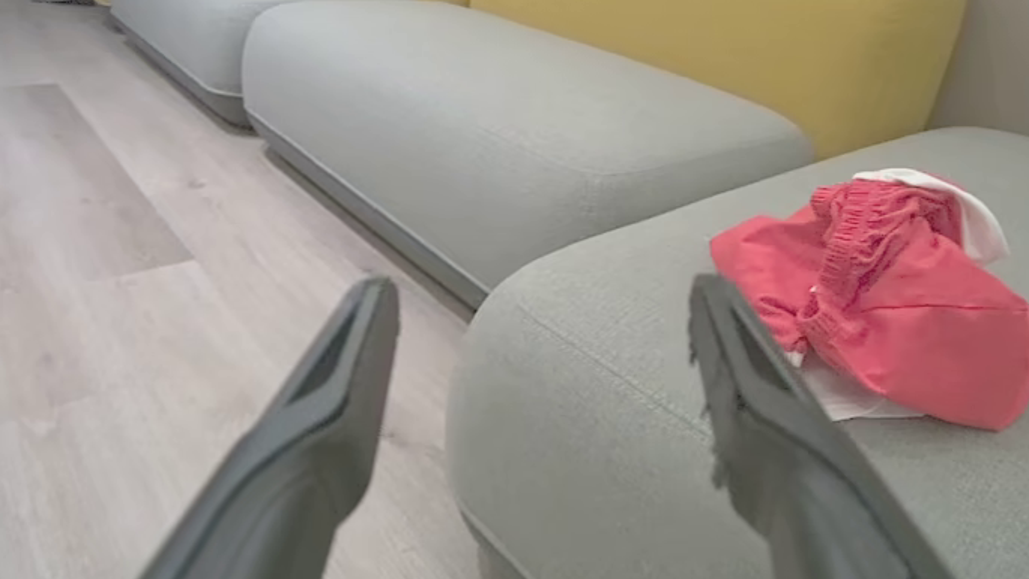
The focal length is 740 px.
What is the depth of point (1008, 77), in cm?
128.5
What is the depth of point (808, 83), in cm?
127.8
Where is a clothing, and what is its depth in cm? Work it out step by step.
Pixel: (858, 275)
Endpoints: (848, 377), (934, 187)
Span in pixels = sqrt((934 - 848)**2 + (377 - 187)**2) = 209 px
Physical span ~ 13.9 cm
Depth = focal length * physical span / span in pixels = 740 * 13.9 / 209 = 49.2 cm
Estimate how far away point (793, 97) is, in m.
1.299
